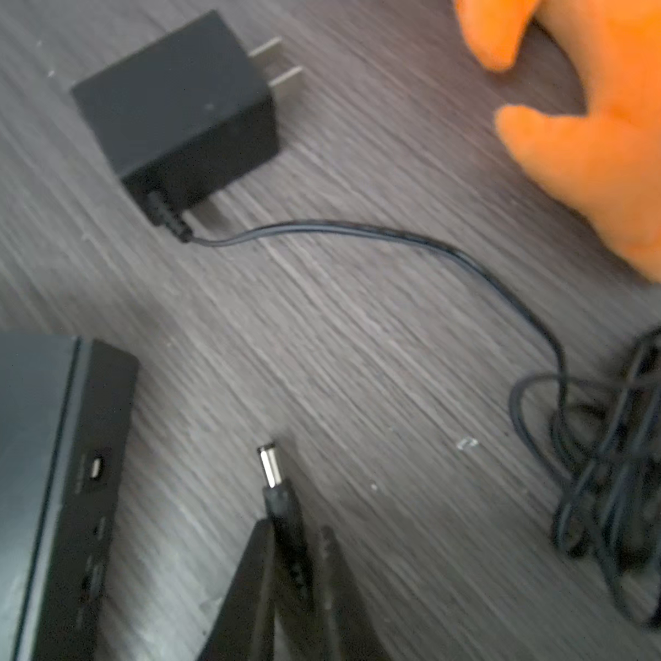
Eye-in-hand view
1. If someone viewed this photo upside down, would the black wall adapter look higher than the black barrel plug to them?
no
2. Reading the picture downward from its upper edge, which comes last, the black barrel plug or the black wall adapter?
the black barrel plug
